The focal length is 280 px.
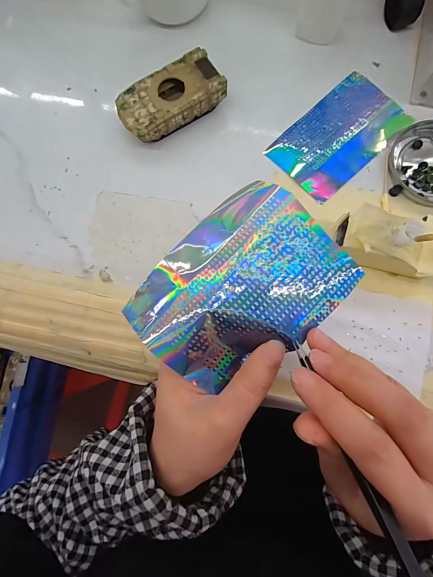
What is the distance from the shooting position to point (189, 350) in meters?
0.164

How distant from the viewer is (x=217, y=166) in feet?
0.861

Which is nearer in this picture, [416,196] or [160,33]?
[416,196]

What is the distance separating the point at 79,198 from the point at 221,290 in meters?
0.189

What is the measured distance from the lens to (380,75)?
0.272 metres

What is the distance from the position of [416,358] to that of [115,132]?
1.112ft

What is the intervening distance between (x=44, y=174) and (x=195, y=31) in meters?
0.217

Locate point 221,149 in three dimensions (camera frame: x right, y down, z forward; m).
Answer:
(0.005, -0.133, 0.266)

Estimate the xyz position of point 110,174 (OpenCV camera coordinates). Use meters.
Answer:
(-0.102, -0.110, 0.266)

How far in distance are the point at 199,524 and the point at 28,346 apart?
0.634 feet

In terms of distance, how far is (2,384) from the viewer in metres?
0.440

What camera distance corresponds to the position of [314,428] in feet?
0.435

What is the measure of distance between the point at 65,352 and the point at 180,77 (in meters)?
0.266

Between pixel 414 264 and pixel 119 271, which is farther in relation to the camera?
pixel 119 271

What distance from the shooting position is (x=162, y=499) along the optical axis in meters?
0.157

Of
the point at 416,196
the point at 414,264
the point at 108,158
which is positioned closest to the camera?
the point at 414,264

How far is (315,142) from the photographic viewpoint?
10.23 inches

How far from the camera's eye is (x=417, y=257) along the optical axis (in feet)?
0.672

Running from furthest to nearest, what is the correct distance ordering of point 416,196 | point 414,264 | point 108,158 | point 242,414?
point 108,158
point 416,196
point 414,264
point 242,414

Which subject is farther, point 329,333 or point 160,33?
point 160,33

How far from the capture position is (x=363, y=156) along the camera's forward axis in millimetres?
256

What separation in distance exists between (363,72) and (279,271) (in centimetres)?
25.7

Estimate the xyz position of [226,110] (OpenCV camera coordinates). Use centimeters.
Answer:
(1.0, -17.5, 27.3)
